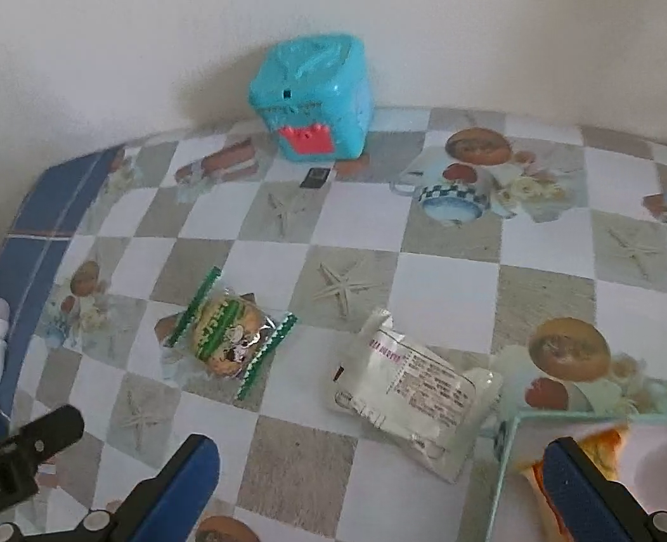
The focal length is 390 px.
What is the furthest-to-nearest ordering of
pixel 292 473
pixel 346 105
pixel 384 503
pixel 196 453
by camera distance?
pixel 346 105 > pixel 292 473 > pixel 384 503 > pixel 196 453

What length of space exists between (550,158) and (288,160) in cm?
22.3

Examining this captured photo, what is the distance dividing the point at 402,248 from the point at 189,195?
0.220 metres

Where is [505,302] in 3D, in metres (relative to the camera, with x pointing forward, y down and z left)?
(0.224, 0.018, -0.106)

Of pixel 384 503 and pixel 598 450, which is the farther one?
pixel 384 503

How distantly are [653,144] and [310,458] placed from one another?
373 millimetres

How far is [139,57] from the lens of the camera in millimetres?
344

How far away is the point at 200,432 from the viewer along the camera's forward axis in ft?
0.779

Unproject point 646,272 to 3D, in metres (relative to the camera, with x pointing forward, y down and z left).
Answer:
(0.204, -0.007, -0.211)

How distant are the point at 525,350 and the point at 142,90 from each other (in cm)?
46.5

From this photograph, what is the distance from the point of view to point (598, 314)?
0.664ft

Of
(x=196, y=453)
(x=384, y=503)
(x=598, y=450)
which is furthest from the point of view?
(x=384, y=503)

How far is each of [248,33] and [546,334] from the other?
34.4 centimetres

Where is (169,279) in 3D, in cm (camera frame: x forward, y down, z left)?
(31.2, 0.4, 14.0)

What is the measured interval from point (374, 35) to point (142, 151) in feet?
0.996

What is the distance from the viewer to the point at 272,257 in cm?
29.1

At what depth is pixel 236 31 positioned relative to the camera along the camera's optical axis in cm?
30.5

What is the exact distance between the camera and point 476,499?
17.4 cm

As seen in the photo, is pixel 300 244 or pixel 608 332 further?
pixel 300 244

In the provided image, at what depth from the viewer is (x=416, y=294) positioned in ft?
0.799

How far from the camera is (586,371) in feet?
0.618

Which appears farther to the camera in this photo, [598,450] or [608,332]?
[608,332]

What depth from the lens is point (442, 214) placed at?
26.9 centimetres
